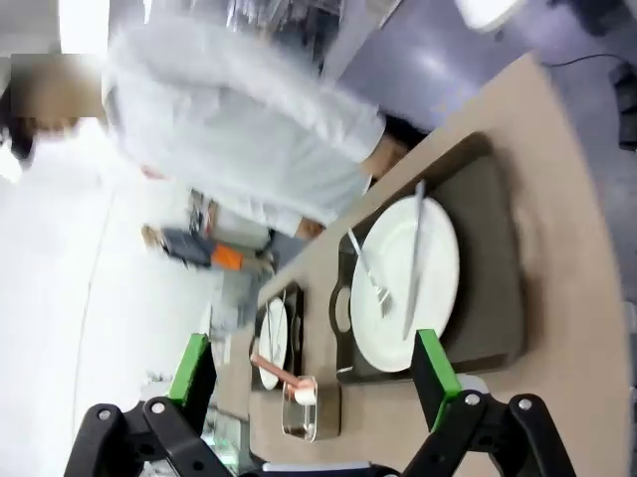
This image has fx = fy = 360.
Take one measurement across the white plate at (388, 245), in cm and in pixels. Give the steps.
True span ≈ 23.9 cm
Edge pixels: (392, 371), (416, 207)
Span in the image = √((416 - 392)² + (371 - 207)²) = 166 px
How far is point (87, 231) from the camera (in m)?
4.654
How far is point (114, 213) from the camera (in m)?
4.924
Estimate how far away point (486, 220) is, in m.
0.407
